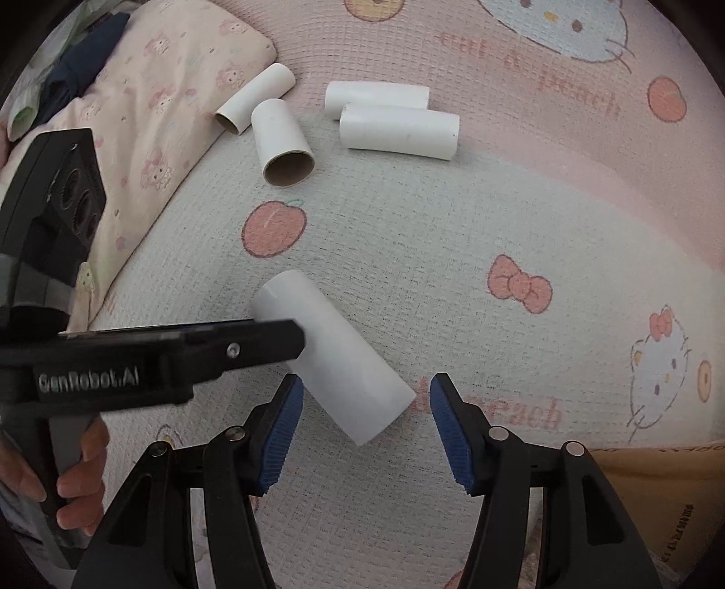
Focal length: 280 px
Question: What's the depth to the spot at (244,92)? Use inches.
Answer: around 7.7 inches

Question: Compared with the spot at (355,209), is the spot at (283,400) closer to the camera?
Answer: yes

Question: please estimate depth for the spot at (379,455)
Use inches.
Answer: around 5.8 inches

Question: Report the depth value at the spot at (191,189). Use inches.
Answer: around 7.7 inches

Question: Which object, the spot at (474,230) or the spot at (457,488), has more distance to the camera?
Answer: the spot at (474,230)

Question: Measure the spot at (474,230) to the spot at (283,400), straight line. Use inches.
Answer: around 7.1 inches

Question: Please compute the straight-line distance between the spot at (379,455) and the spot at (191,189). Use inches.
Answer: around 9.9 inches

